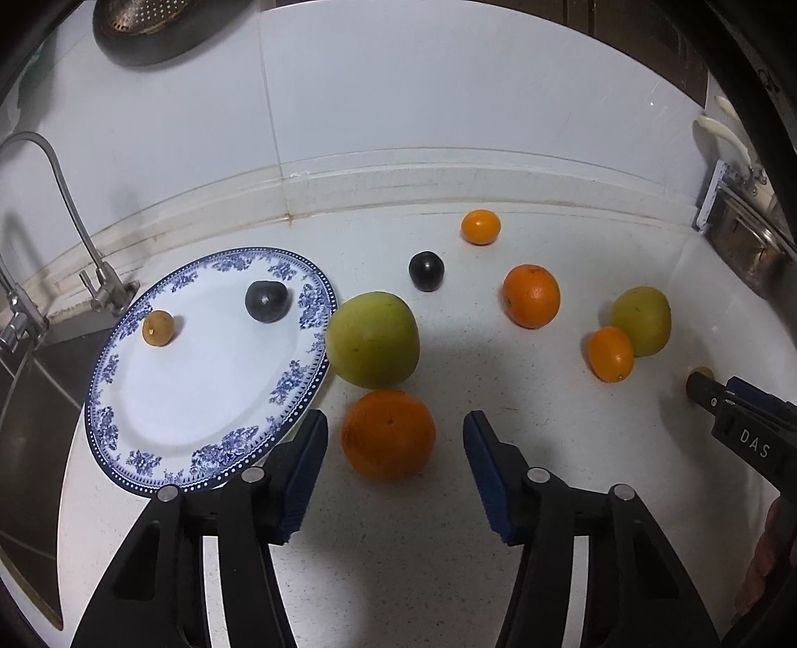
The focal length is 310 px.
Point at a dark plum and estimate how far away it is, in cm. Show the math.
Pixel: (266, 301)
Edge pixels: (267, 280), (267, 323)
Apparent size = 323 − 280 = 43 px
Real size ≈ 2.8 cm
Distance = focal length × real size / apparent size = 310 × 2.8 / 43 = 20.2 cm
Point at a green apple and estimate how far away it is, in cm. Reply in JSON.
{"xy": [372, 340], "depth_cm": 13.6}
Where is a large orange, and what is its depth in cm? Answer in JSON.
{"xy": [387, 433], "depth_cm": 11.5}
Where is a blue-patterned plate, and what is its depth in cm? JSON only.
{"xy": [148, 399], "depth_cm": 15.5}
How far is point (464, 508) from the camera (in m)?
0.121
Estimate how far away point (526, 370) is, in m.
0.170
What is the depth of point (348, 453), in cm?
11.9
